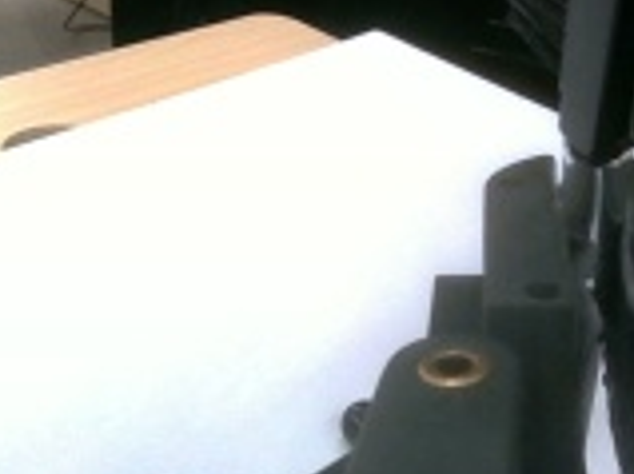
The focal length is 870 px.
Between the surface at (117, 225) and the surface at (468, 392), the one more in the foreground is the surface at (468, 392).
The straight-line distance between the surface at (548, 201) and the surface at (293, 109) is 431 millimeters.
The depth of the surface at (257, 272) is 392 millimeters.
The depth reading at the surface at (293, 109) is 518 millimeters.
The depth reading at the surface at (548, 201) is 95 millimeters.
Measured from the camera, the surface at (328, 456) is 314 millimeters away.
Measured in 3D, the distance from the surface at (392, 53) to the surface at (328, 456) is 360 millimeters.
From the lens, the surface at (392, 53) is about 605 millimeters away.
